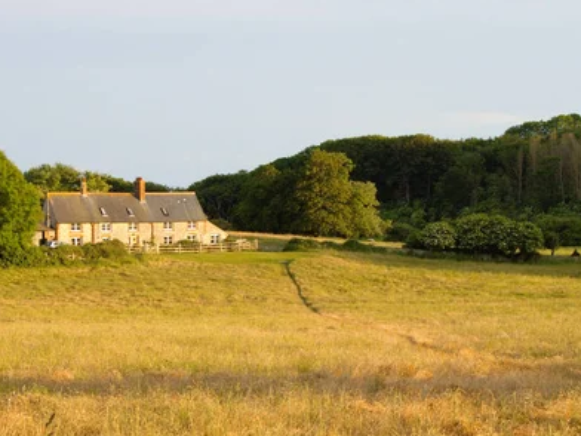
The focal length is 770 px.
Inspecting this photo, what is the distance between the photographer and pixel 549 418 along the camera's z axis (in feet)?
28.9

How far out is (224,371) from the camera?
15.0m

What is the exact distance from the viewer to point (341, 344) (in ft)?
71.1

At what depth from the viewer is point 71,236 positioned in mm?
76302

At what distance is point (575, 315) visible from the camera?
3318cm

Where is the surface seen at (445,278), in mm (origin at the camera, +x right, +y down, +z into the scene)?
(10539, 4089, 52333)

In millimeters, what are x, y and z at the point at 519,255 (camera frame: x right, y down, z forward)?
(18441, 3049, 61730)

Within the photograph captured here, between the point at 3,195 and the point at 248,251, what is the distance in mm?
22370

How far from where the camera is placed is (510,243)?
202 ft

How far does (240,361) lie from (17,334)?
10.4m

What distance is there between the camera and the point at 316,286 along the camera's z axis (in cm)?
4951

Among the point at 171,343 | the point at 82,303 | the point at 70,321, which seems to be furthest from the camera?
the point at 82,303

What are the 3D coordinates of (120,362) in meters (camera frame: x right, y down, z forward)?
(-3.62, 3.09, 16.70)

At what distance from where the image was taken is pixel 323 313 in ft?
123

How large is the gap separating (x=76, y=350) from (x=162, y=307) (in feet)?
72.8

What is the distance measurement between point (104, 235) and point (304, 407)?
2794 inches

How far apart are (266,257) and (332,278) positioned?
11.7 m

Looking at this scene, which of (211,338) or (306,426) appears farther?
(211,338)

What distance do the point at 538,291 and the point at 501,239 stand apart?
15590 millimetres

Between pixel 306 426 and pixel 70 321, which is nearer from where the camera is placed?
pixel 306 426

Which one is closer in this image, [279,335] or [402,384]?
[402,384]

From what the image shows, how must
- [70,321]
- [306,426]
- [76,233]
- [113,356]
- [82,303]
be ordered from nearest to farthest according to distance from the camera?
[306,426], [113,356], [70,321], [82,303], [76,233]

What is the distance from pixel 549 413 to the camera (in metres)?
9.00
